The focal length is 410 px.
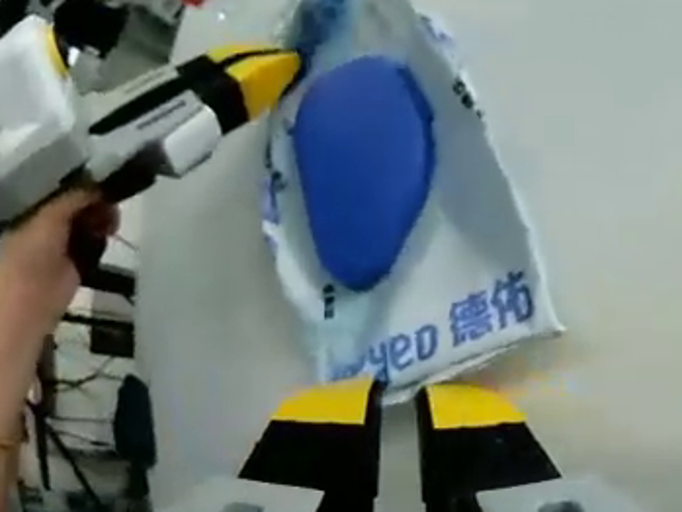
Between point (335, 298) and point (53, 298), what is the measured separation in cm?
15.0

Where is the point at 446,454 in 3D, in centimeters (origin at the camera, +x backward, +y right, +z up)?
(-7.9, 2.1, -4.3)

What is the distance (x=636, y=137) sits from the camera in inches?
3.62

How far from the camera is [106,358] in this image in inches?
58.28

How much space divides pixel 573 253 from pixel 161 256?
1.208 feet

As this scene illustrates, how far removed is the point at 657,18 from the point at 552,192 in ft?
0.228

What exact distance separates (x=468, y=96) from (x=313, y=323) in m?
0.105

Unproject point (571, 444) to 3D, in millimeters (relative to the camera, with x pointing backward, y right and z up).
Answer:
(-95, 62, -56)

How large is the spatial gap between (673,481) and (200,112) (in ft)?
0.733

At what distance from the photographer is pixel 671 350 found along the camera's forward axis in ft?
0.259

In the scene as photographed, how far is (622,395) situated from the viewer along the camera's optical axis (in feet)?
0.286

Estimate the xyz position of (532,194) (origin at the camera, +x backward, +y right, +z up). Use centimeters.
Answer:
(-11.7, 5.9, 1.8)

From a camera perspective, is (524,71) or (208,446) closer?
(524,71)

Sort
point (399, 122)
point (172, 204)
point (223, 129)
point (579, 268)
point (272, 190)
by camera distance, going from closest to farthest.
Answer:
point (579, 268) → point (399, 122) → point (223, 129) → point (272, 190) → point (172, 204)

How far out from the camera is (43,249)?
0.520 feet

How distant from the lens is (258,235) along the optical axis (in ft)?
0.776

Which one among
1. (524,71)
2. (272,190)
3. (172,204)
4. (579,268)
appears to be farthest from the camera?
(172,204)

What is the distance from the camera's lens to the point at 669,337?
0.262ft

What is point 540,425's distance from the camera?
0.340 feet

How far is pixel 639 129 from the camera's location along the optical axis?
0.091 m

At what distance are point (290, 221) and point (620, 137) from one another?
14.9 centimetres

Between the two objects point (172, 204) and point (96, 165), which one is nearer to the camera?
point (96, 165)

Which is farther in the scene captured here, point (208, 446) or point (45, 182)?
point (208, 446)
